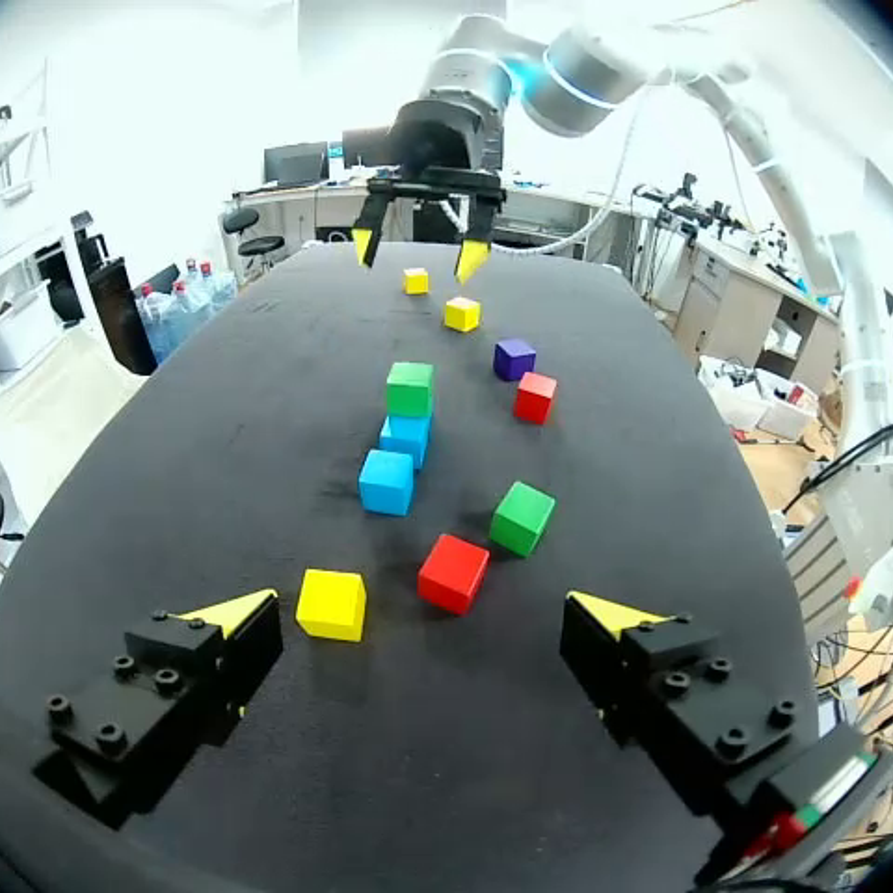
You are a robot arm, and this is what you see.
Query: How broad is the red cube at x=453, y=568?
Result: 0.03 meters
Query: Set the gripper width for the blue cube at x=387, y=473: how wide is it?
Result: 0.03 meters
